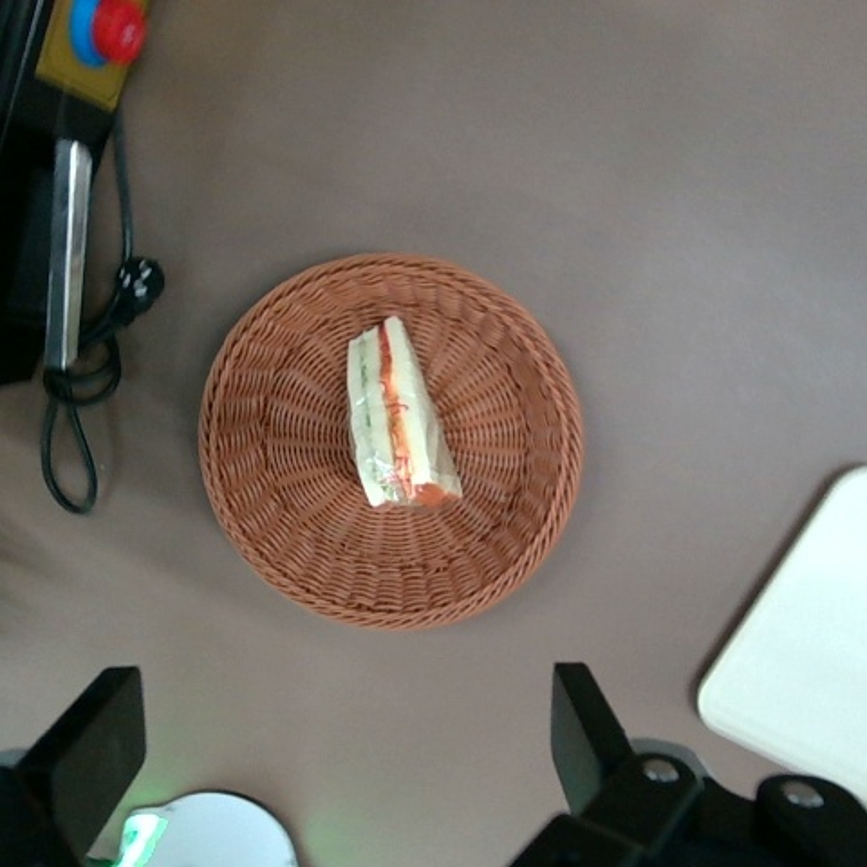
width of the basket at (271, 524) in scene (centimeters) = 29.3
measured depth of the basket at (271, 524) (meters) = 0.582
